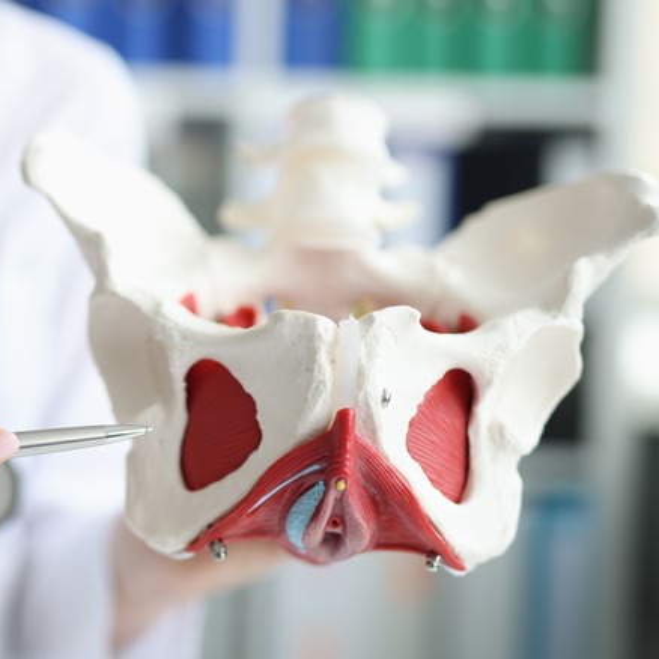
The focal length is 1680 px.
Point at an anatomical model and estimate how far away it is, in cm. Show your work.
Location: (336, 345)
Endpoints: (92, 340), (575, 349)
Apparent size = sqrt((575 - 92)^2 + (349 - 340)^2) = 483 px
Real size: about 18.7 cm
Distance = focal length * real size / apparent size = 1680 * 18.7 / 483 = 65.0 cm
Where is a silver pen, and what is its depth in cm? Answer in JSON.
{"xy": [24, 450], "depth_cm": 60.9}
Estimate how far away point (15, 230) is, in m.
0.89
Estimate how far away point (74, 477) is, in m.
0.91
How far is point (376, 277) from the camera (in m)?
0.70
